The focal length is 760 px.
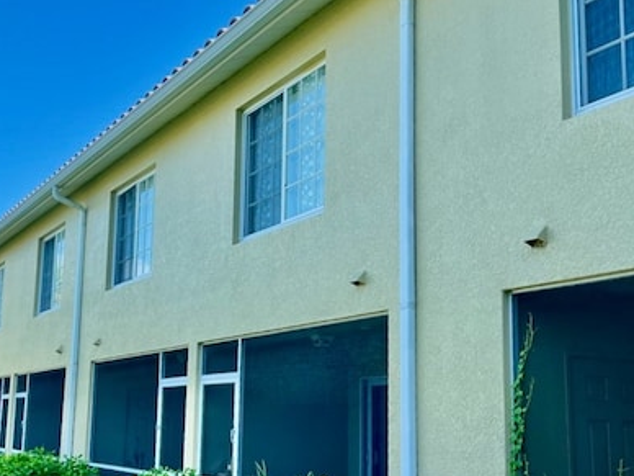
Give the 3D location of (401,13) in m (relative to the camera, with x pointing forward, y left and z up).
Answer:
(6.89, -0.74, 1.97)

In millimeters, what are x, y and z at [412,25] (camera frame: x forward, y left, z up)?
(6790, -828, 1840)

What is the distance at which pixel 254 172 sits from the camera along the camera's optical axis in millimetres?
9427

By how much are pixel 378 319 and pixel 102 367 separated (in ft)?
24.2

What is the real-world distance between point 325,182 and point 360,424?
391 cm

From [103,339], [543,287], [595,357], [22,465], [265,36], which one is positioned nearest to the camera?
[543,287]

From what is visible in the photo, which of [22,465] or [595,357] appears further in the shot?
[22,465]

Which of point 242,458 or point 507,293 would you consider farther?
point 242,458

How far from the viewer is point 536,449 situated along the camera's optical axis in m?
5.53

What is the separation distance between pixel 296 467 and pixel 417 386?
3878 millimetres

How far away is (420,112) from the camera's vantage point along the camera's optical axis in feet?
21.5

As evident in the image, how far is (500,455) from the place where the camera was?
5.33 meters

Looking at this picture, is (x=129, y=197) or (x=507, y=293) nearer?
(x=507, y=293)

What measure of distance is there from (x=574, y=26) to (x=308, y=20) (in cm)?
354

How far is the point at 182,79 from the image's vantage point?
32.3 feet

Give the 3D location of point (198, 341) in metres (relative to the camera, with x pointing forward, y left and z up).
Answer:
(9.68, 1.52, -1.32)

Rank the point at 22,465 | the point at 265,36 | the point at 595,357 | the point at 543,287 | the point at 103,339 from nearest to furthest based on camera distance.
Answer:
the point at 543,287
the point at 595,357
the point at 265,36
the point at 22,465
the point at 103,339

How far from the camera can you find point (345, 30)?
7.80 meters

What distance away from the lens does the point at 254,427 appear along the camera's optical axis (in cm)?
913

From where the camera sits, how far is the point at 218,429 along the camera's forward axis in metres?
9.55

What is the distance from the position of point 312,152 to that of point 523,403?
387 centimetres

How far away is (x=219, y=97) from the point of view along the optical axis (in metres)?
10.0

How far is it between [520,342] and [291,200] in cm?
371
